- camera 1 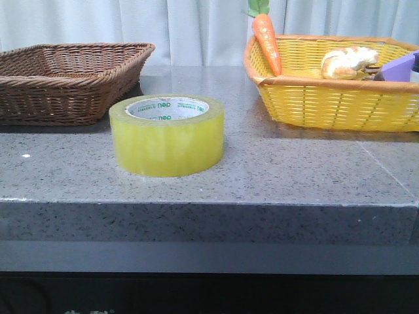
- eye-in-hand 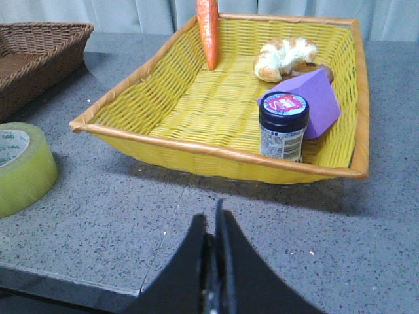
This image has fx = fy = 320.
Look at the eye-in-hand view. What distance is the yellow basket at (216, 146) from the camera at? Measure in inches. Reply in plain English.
The camera is 11.7 inches from the yellow basket at (216, 146).

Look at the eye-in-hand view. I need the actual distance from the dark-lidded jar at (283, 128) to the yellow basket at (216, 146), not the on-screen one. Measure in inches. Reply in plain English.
Somewhere around 2.6 inches.

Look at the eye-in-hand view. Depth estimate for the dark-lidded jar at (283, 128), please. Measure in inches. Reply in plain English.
That's 12.0 inches.

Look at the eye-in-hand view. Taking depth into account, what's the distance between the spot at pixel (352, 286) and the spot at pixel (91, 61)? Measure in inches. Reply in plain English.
~24.1 inches

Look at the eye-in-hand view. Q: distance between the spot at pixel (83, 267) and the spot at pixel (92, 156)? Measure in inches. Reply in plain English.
Estimated: 6.3 inches.

